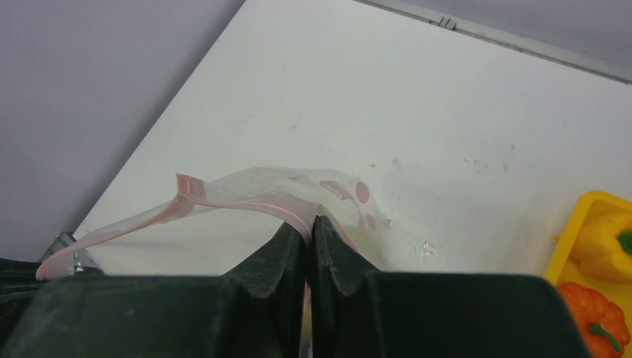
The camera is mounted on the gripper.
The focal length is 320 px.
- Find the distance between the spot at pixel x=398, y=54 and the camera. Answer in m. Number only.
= 0.575
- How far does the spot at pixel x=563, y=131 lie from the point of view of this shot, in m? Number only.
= 0.461
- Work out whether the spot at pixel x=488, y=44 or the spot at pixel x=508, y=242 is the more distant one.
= spot at pixel x=488, y=44
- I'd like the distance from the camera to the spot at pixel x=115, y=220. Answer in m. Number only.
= 0.634
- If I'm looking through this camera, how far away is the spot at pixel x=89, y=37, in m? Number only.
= 0.528
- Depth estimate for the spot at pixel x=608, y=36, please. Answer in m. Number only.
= 0.446
